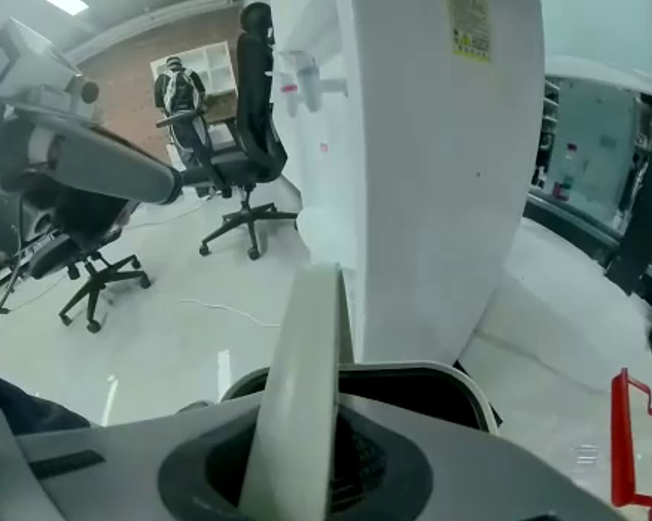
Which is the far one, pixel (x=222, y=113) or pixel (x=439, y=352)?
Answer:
pixel (x=222, y=113)
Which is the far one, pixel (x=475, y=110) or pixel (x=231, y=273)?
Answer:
pixel (x=231, y=273)
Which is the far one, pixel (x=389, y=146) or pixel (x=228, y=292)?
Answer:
pixel (x=228, y=292)
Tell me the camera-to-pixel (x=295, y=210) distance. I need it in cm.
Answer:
170.4 cm
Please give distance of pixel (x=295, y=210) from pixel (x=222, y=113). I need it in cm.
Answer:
216.4 cm
